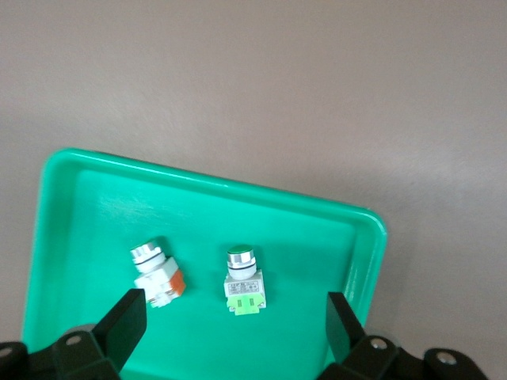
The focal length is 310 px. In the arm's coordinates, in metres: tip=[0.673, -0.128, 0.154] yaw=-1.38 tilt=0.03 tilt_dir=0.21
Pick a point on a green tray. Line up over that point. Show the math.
Green tray: at (104, 203)
Spot straight below the gripper: (246, 247)
Offset right in the picture ≈ -0.145 m
Offset up in the picture ≈ 0.045 m
Picture right, in the arm's axes = (cos(yaw), sin(yaw)) = (cos(-1.38), sin(-1.38)) = (0.190, -0.982)
Picture up, in the arm's axes = (-sin(yaw), cos(yaw)) = (0.982, 0.190)
Move = offset right * picture right + offset up * picture up = -0.145 * (0.190, -0.982) + 0.045 * (0.982, 0.190) = (0.017, 0.151) m
Goal = tip + move = (0.673, -0.128) + (0.017, 0.151) = (0.690, 0.023) m
Length of the move = sqrt(0.017^2 + 0.151^2) = 0.152 m
Already lined up (within 0.02 m)? 0.152 >= 0.02, so no
